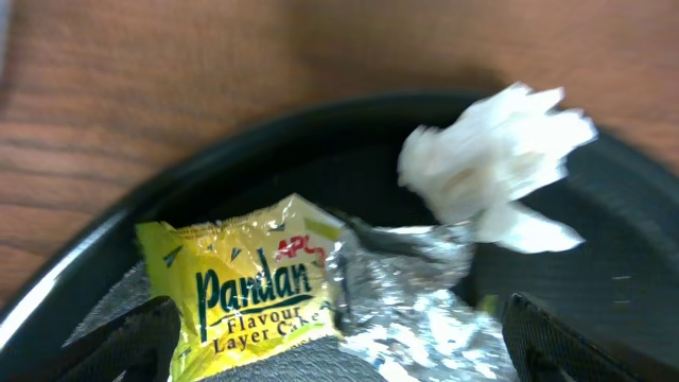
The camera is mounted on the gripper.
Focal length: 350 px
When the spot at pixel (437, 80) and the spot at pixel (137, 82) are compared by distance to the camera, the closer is the spot at pixel (137, 82).
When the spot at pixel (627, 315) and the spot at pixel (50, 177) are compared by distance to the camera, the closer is the spot at pixel (50, 177).
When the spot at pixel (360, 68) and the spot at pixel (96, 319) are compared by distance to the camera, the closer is the spot at pixel (96, 319).
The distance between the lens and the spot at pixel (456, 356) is 13 cm.
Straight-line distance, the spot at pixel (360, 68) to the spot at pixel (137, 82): 9 cm.
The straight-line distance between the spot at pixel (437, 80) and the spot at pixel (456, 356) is 11 cm.
